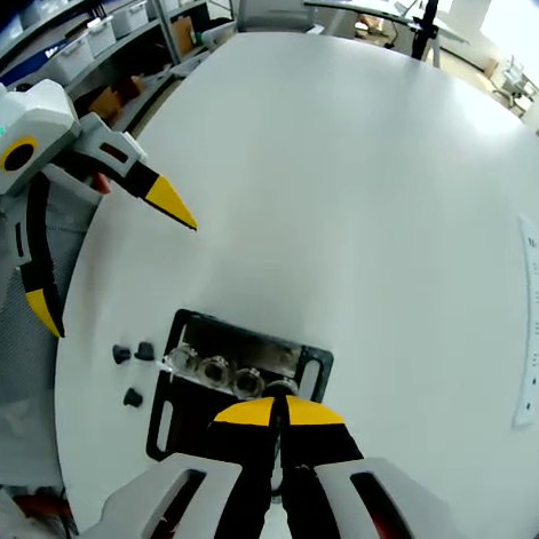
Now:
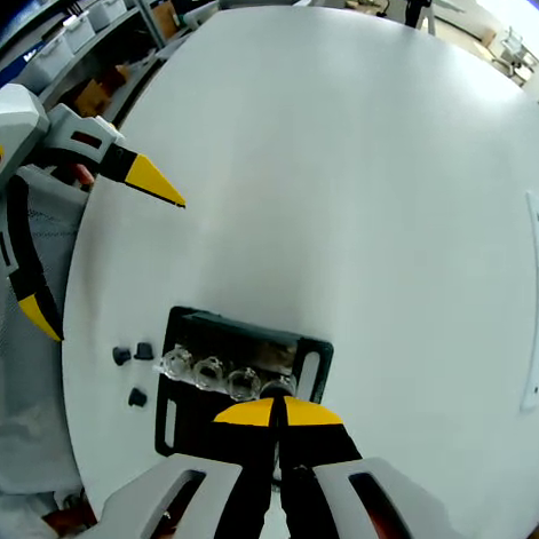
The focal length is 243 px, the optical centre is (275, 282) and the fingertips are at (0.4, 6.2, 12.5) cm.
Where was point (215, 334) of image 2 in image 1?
[221, 336]
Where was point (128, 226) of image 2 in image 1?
[139, 231]
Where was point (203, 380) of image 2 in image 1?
[206, 379]
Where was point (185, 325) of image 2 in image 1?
[191, 327]
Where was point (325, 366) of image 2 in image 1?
[325, 373]
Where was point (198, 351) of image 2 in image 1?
[203, 352]
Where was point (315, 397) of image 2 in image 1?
[316, 399]
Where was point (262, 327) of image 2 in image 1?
[264, 334]
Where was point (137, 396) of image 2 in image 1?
[133, 396]
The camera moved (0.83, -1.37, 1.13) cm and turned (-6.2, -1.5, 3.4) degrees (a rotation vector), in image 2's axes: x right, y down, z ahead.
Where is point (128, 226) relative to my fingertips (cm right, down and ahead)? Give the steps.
In image 1: (139, 231)
Lens distortion: too large to triangulate
Depth ≈ 21.5 cm
Right of the camera ≈ -15.2 cm
Down from the camera ≈ -5.9 cm
Offset = (right, down, depth) - fingertips = (-15.2, -5.9, 21.5) - (0.4, 6.2, 12.5) = (-15.6, -12.1, 9.0) cm
Between the fingers? no
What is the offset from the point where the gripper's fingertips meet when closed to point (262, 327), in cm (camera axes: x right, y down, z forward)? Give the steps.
In image 1: (264, 334)
Lens distortion: small
Corrected for the turn = (264, 334) rotated by (6.2, 1.5, -3.4) degrees = (273, 307)
Parallax in y = 307 - 327 = -20 px
Pixels from centre = 307 - 282 = 25 px
Depth = (focal length * move down - pixels from centre * move ahead) / parallax = (243 * (-1.37) - 25 * 1.13) / (-20) = (-332.91 - 28.25) / (-20) = -361.16 / (-20) = 18.1 cm
Right of the camera = (x - centre x) * depth / focal length = (262 - 275) * 18.1 / 243 = -1.0 cm
Down from the camera = (y - centre y) * depth / focal length = (327 - 282) * 18.1 / 243 = 3.4 cm
Offset = (right, down, depth) - fingertips = (-1.0, 3.4, 18.1) - (0.4, 6.2, 12.5) = (-1.4, -2.8, 5.6) cm
Between the fingers? no
